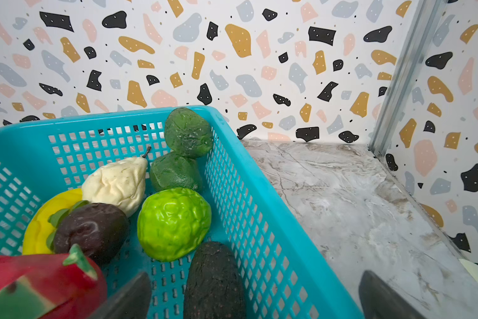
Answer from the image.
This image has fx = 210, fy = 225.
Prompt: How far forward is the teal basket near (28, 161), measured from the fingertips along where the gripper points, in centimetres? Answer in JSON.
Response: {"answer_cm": 16.6}

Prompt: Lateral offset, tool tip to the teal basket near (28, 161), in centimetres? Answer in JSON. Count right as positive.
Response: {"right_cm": -26.8}

